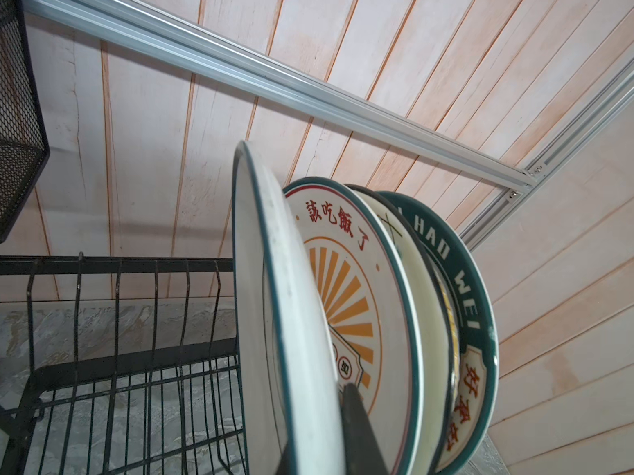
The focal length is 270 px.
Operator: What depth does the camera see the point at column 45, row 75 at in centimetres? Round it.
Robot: 27 cm.
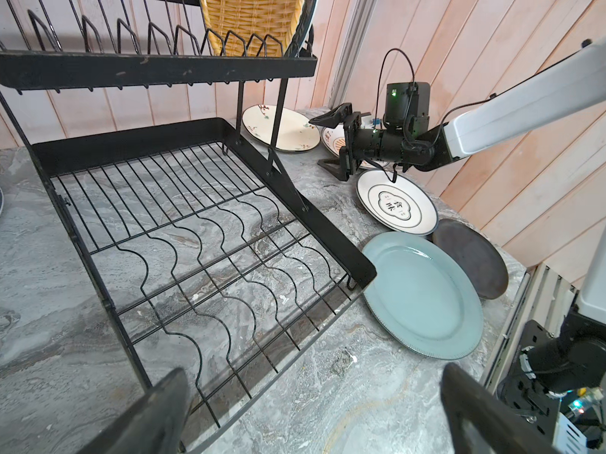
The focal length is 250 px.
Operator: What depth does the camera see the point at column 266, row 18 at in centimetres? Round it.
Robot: 29 cm.
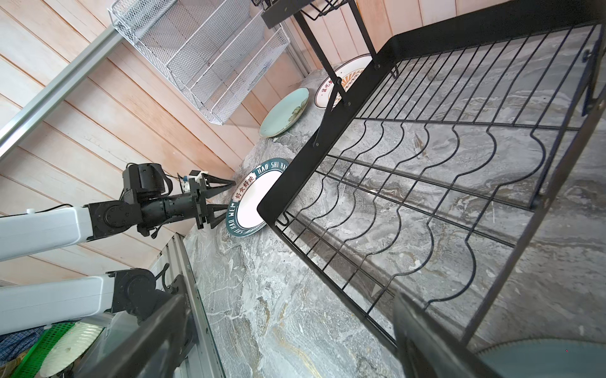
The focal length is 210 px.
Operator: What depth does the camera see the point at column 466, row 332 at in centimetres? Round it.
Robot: 18 cm.
